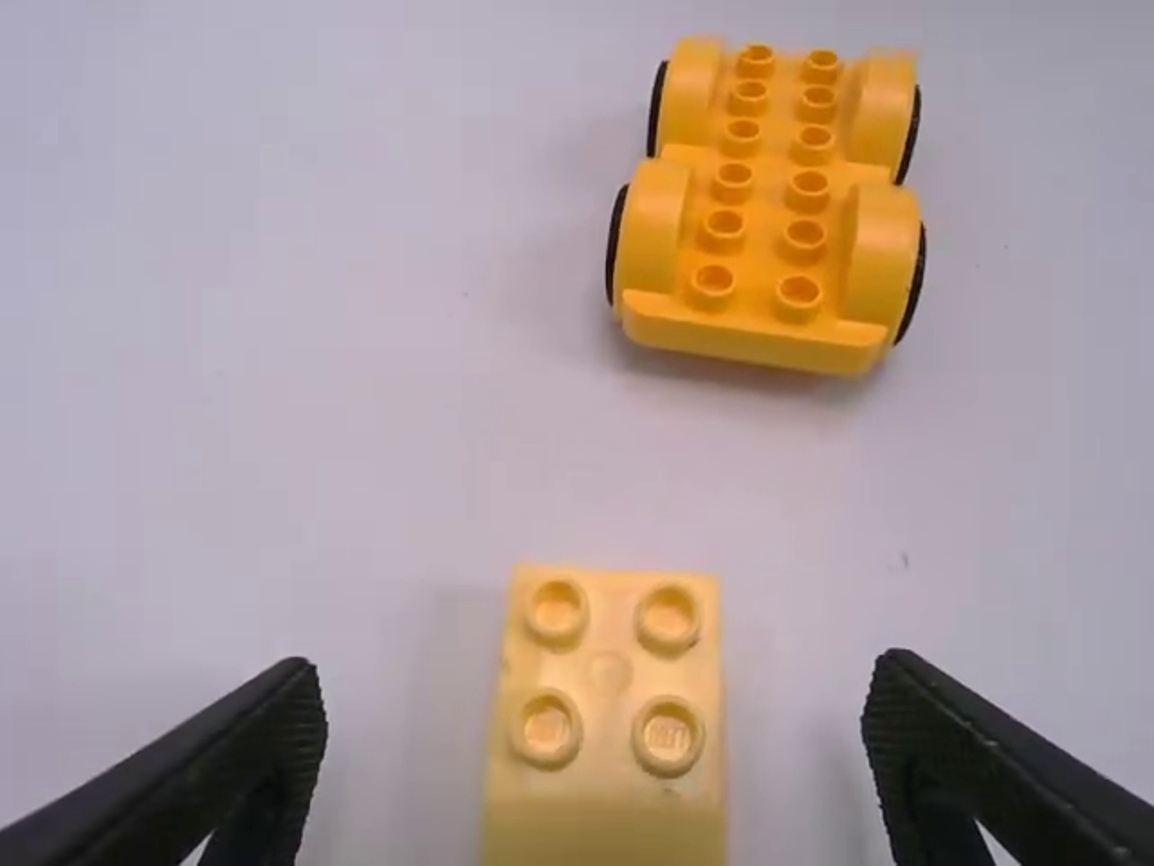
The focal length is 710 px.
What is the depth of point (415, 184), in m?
0.190
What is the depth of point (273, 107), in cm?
21.3
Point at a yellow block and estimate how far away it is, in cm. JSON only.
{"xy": [606, 738], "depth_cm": 9.4}
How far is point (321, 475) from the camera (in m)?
0.142
